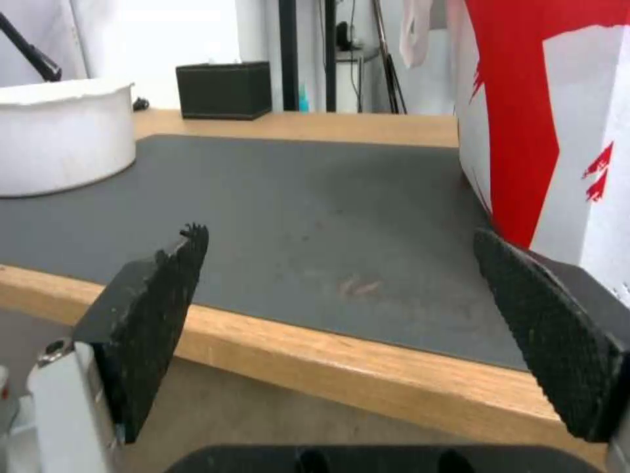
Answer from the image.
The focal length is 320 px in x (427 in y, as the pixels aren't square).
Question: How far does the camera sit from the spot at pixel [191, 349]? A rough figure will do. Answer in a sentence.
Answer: Relative to the camera, the spot at pixel [191, 349] sits at a depth of 25cm.

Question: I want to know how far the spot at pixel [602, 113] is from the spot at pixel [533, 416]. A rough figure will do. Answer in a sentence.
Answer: From the spot at pixel [602, 113] to the spot at pixel [533, 416] it is 13cm.

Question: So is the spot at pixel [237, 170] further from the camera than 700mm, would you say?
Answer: Nope

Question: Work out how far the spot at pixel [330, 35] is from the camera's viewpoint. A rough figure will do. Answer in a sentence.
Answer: The camera sees the spot at pixel [330, 35] at a depth of 140cm.

